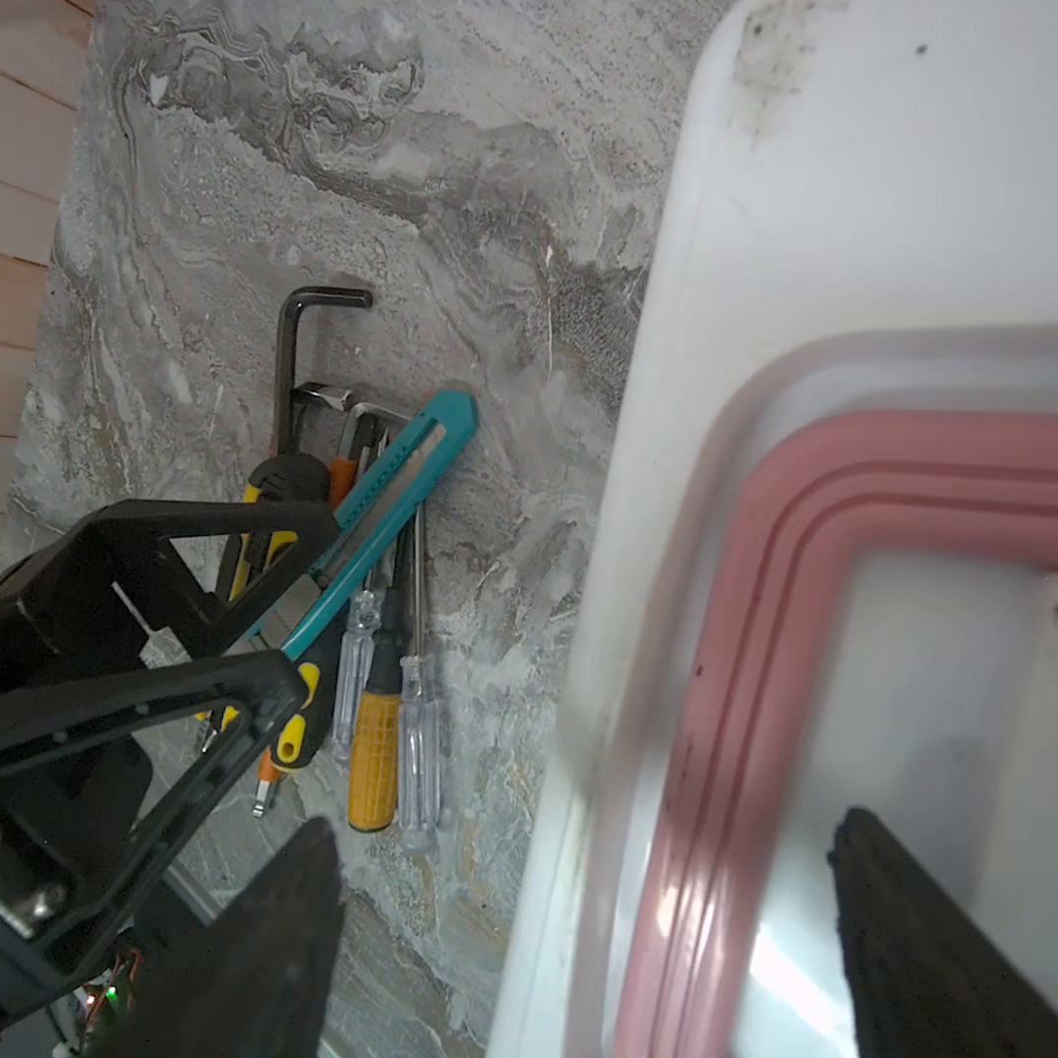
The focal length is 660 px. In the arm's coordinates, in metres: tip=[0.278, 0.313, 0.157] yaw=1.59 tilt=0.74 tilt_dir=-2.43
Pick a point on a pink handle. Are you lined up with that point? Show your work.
Pink handle: at (1044, 490)
Where the gripper would land if lowered straight down: (615, 812)
Gap right in the picture ~ 0.060 m
Gap up in the picture ~ 0.047 m
Picture right, in the arm's axes = (cos(yaw), sin(yaw)) = (cos(1.59), sin(1.59)) = (-0.019, 1.000)
Picture up, in the arm's axes = (-sin(yaw), cos(yaw)) = (-1.000, -0.019)
Move = gap right * picture right + gap up * picture up = 0.060 * (-0.019, 1.000) + 0.047 * (-1.000, -0.019) = (-0.048, 0.059) m
Goal = tip + move = (0.278, 0.313) + (-0.048, 0.059) = (0.230, 0.372) m
Distance to move = sqrt((-0.048)**2 + 0.059**2) = 0.076 m
Lined up (within 0.02 m)? 0.076 >= 0.02, so no
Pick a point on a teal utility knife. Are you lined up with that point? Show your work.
Teal utility knife: at (395, 485)
Where the gripper would land if lowered straight down: (615, 812)
Gap right in the picture ~ -0.163 m
Gap up in the picture ~ 0.062 m
Picture right, in the arm's axes = (cos(yaw), sin(yaw)) = (cos(1.59), sin(1.59)) = (-0.019, 1.000)
Picture up, in the arm's axes = (-sin(yaw), cos(yaw)) = (-1.000, -0.019)
Move = gap right * picture right + gap up * picture up = -0.163 * (-0.019, 1.000) + 0.062 * (-1.000, -0.019) = (-0.059, -0.164) m
Goal = tip + move = (0.278, 0.313) + (-0.059, -0.164) = (0.219, 0.149) m
Distance to move = sqrt((-0.059)**2 + (-0.164)**2) = 0.174 m
Lined up (within 0.02 m)? 0.174 >= 0.02, so no
